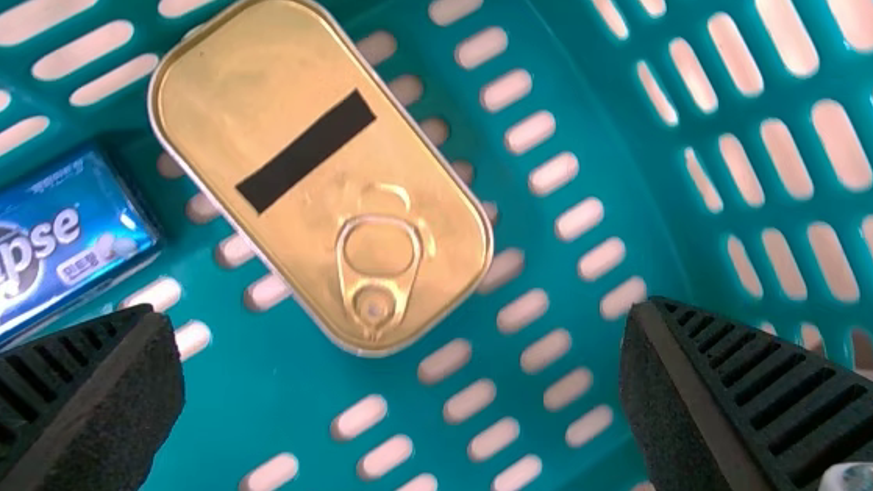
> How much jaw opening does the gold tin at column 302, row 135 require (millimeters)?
55 mm
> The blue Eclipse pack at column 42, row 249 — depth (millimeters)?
178 mm
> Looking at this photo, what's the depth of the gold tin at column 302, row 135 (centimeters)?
16.6 cm
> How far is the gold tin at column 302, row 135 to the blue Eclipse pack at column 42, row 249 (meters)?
0.086 m
